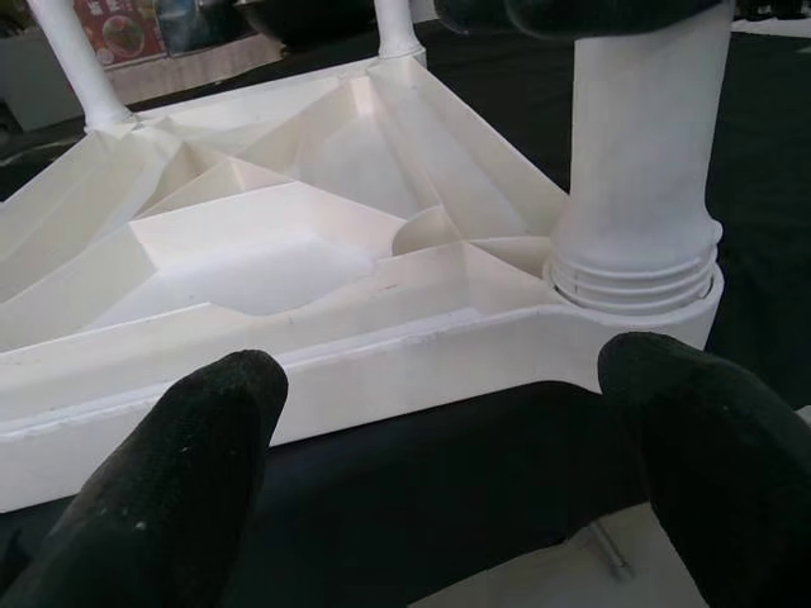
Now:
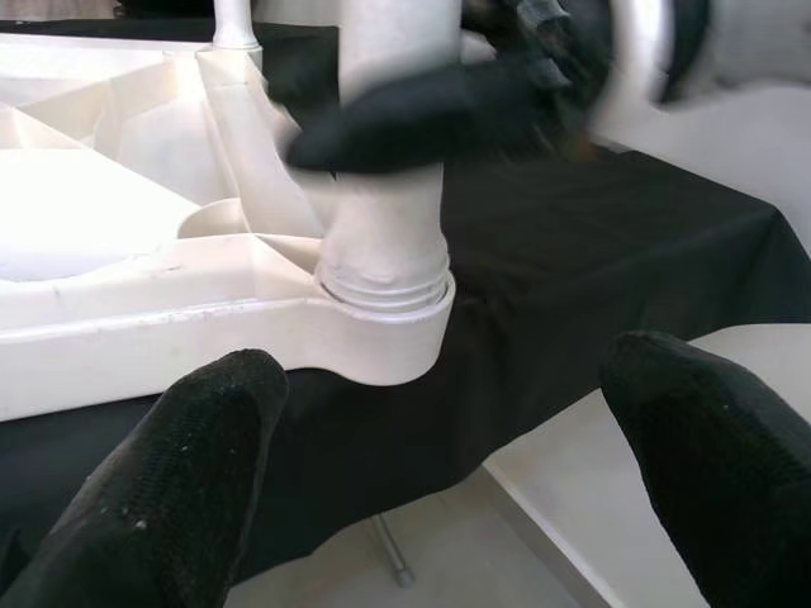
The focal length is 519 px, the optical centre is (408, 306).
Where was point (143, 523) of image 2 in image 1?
on the gripper
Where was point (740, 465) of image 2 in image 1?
on the gripper
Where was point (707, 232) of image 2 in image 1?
out of view
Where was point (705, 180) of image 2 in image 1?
out of view
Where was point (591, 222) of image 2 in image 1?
out of view
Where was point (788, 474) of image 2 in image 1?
on the gripper
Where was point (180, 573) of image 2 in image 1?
on the gripper
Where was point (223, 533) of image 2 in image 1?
on the gripper
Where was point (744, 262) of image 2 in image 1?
out of view
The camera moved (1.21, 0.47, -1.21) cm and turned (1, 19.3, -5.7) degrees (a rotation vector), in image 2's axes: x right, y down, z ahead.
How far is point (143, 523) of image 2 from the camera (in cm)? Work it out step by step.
In image 1: it moves with the camera, so can't triangulate
Depth ≈ 5.8 cm
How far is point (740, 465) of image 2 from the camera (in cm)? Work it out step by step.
In image 1: it moves with the camera, so can't triangulate
Depth ≈ 6.5 cm
